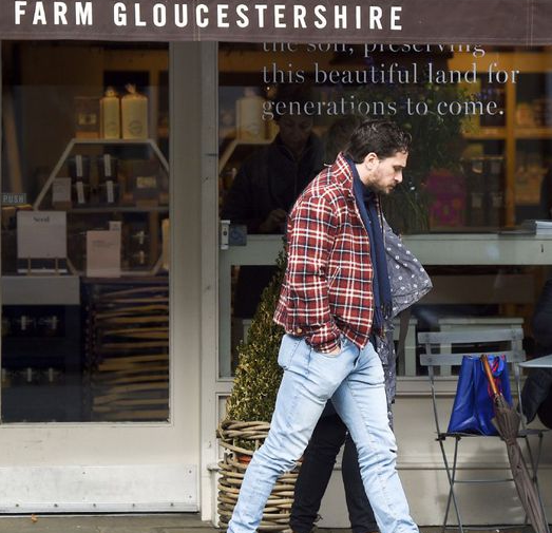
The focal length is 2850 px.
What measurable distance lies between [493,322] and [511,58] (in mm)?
1263

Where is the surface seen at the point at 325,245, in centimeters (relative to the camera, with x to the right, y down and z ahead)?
(18, -8, 1019)

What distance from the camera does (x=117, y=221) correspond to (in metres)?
13.6

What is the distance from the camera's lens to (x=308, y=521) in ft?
37.8

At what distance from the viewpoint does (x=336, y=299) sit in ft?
33.8

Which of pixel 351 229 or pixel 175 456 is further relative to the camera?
pixel 175 456

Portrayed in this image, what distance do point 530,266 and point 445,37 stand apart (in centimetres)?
293

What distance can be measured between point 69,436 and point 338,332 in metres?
3.43

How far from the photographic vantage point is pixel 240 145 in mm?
13280

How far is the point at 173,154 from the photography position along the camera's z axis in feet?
44.1

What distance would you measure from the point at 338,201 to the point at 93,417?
11.6ft

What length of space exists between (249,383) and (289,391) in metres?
1.85

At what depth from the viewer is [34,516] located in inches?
519

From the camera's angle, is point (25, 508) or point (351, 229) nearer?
point (351, 229)

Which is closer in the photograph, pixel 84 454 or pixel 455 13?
pixel 455 13

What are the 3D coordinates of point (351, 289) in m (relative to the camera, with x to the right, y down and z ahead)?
(0.28, 0.08, 10.32)

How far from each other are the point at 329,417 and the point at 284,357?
1046 millimetres

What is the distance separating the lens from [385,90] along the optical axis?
521 inches

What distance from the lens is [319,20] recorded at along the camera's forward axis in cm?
1065

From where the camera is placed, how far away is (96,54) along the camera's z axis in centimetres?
1348

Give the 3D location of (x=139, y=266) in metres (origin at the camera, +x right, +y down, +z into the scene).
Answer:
(-0.65, 0.00, 13.59)
